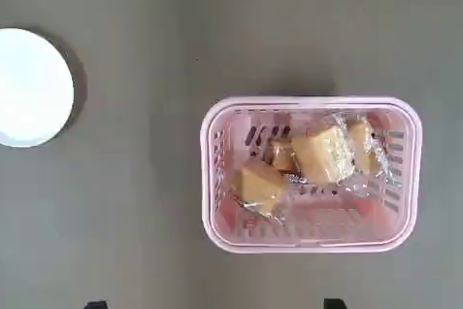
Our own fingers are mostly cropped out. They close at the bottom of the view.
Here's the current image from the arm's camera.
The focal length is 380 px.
Input: Right or left: which way to slide the gripper toward the pink basket seen at (x=330, y=222)?
Output: Right
Input: i need the depth for the pink basket seen at (x=330, y=222)
Don't use digits.
Output: Twenty-three inches
